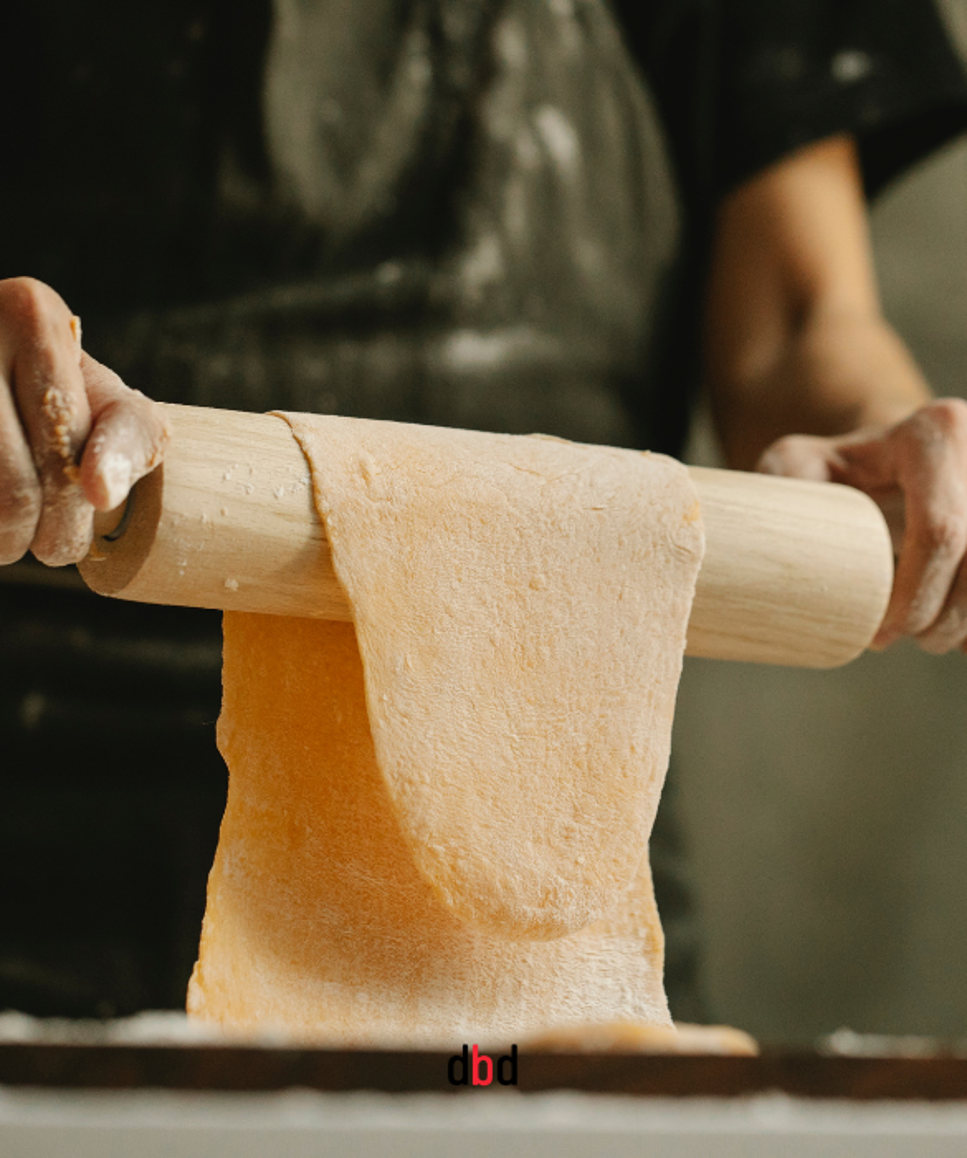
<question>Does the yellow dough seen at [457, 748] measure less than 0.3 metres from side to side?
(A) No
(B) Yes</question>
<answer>(B) Yes</answer>
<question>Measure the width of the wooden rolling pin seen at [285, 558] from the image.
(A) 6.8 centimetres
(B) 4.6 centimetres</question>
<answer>(A) 6.8 centimetres</answer>
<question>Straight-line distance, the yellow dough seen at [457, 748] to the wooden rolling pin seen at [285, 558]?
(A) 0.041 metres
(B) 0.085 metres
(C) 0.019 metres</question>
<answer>(B) 0.085 metres</answer>
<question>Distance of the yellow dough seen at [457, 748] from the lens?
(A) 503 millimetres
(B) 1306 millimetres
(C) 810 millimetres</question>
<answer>(A) 503 millimetres</answer>
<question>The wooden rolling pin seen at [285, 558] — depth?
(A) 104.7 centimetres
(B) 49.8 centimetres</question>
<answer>(B) 49.8 centimetres</answer>
